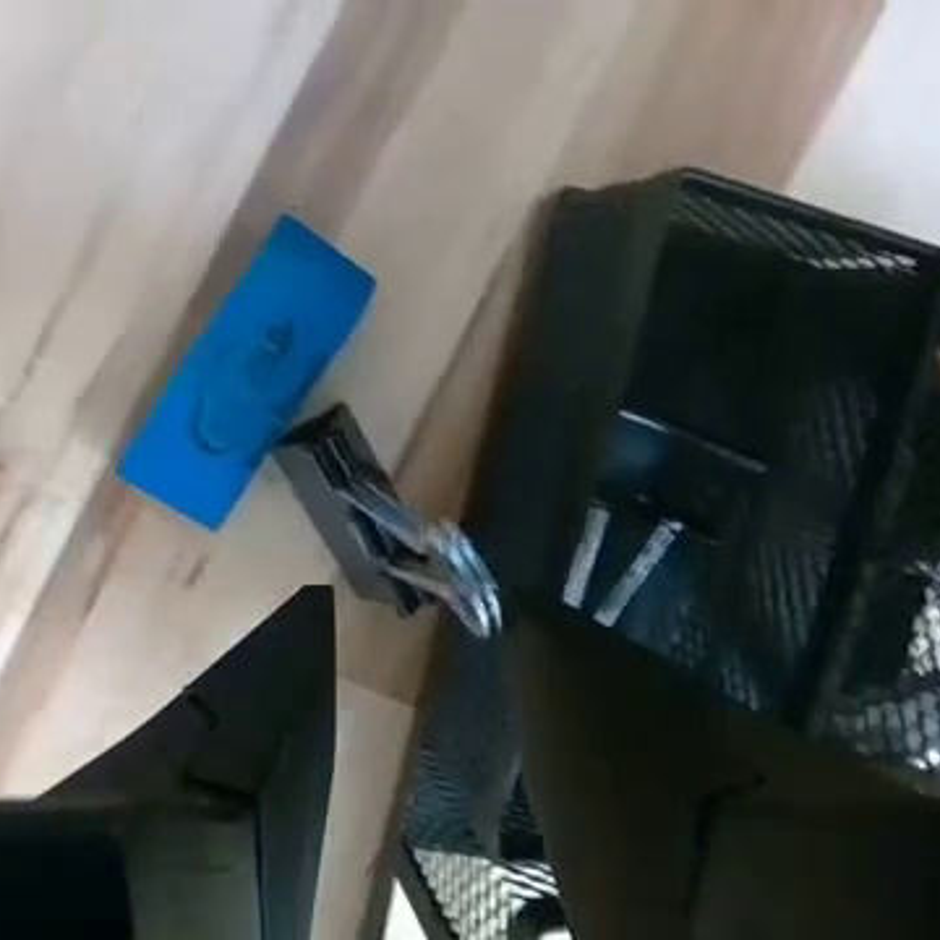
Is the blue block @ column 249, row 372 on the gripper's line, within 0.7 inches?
Nope.
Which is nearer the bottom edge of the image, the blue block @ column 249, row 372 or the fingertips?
The fingertips.
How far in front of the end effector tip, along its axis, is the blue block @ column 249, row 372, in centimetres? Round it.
4
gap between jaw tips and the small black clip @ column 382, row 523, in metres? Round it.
0.03
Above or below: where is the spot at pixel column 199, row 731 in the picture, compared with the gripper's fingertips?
Below.
